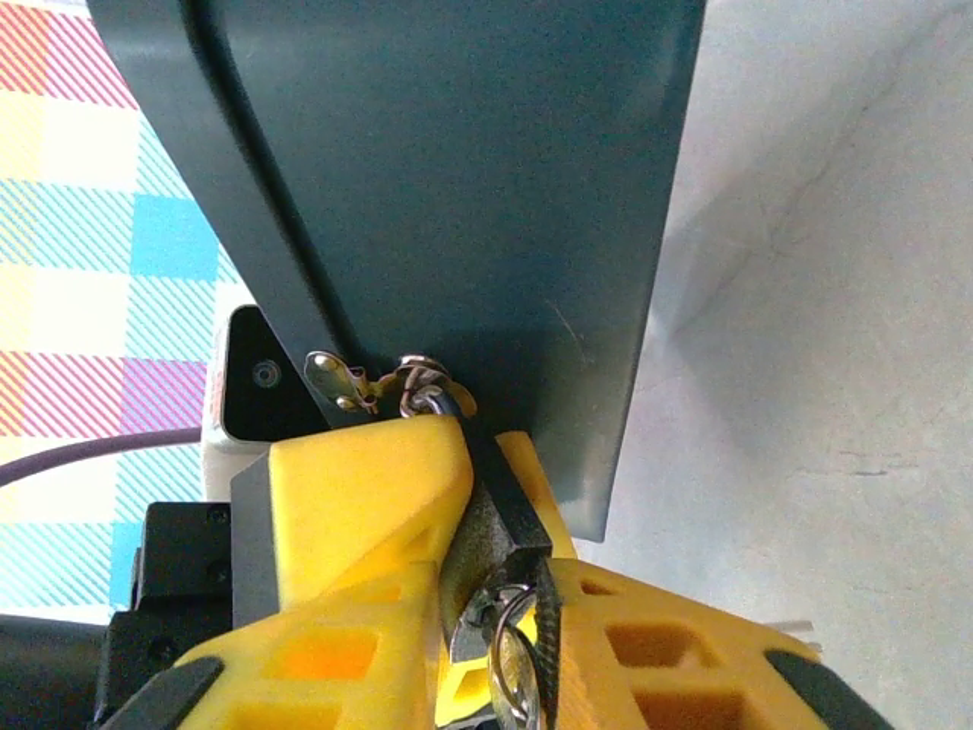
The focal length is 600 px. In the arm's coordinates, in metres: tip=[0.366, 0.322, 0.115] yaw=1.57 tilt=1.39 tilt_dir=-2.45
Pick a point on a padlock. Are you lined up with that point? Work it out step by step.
Padlock: at (508, 510)
Going straight down, the gripper lands at: (488, 592)
Error right in the picture ~ 0.007 m
Error up in the picture ~ 0.011 m
Picture right, in the arm's axes = (cos(yaw), sin(yaw)) = (cos(1.57), sin(1.57)) = (0.001, 1.000)
Picture up, in the arm's axes = (-sin(yaw), cos(yaw)) = (-1.000, 0.001)
Move = error right * picture right + error up * picture up = 0.007 * (0.001, 1.000) + 0.011 * (-1.000, 0.001) = (-0.011, 0.007) m
Target = tip + move = (0.366, 0.322) + (-0.011, 0.007) = (0.355, 0.329) m
Length of the move = sqrt((-0.011)**2 + 0.007**2) = 0.013 m
Lined up (within 0.02 m)? 0.013 < 0.02, so yes
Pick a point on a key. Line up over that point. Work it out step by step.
Key: at (516, 669)
Going straight down, the gripper lands at: (488, 592)
Error right in the picture ~ 0.005 m
Error up in the picture ~ -0.011 m
Picture right, in the arm's axes = (cos(yaw), sin(yaw)) = (cos(1.57), sin(1.57)) = (0.001, 1.000)
Picture up, in the arm's axes = (-sin(yaw), cos(yaw)) = (-1.000, 0.001)
Move = error right * picture right + error up * picture up = 0.005 * (0.001, 1.000) + (-0.011) * (-1.000, 0.001) = (0.011, 0.005) m
Target = tip + move = (0.366, 0.322) + (0.011, 0.005) = (0.377, 0.327) m
Length of the move = sqrt(0.011**2 + 0.005**2) = 0.012 m
Already lined up (within 0.02 m)? 0.012 < 0.02, so yes
